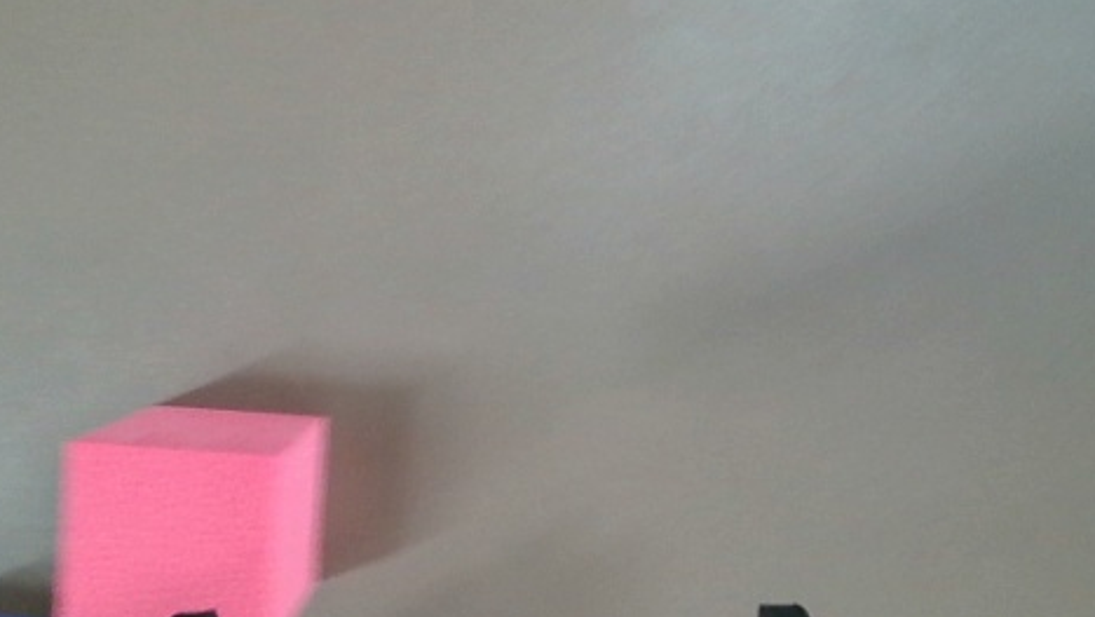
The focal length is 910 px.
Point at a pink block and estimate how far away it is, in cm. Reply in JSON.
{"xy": [188, 503], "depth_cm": 25.5}
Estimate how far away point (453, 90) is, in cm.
31.2
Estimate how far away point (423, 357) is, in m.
0.316
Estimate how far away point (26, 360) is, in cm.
31.2
